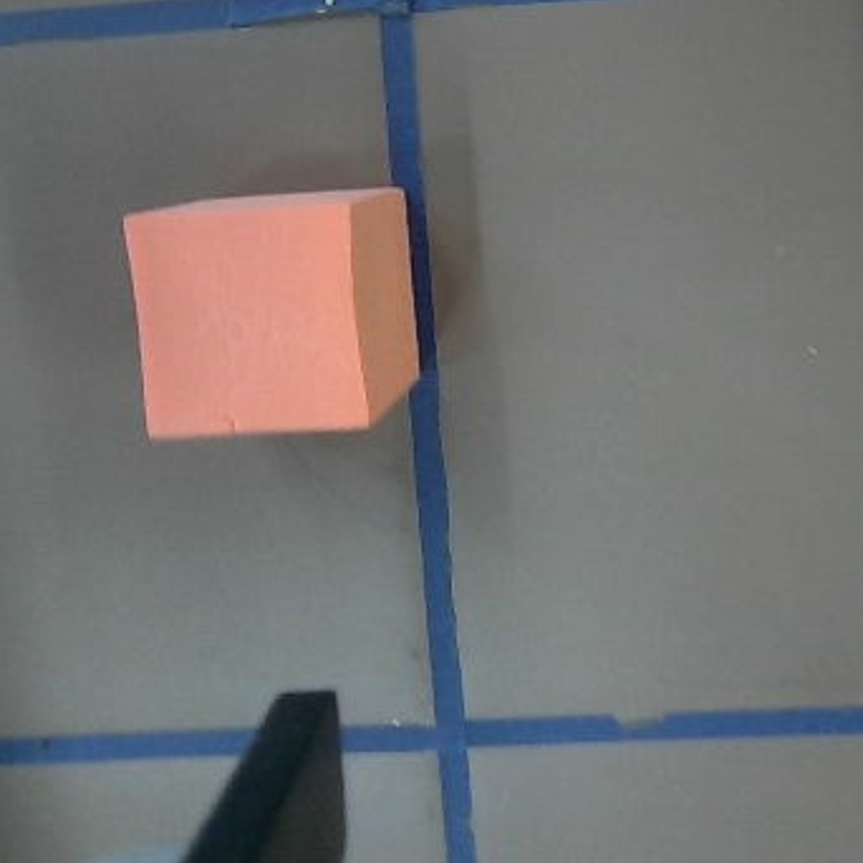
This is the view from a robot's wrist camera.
For the fingers to point right at the orange block located at (276, 299), the wrist-cam view says move up.
The left-right offset of the orange block located at (276, 299) with respect to the end effector is 9.7 centimetres to the left.
Along the camera's viewing axis, the orange block located at (276, 299) is 30.2 centimetres out.
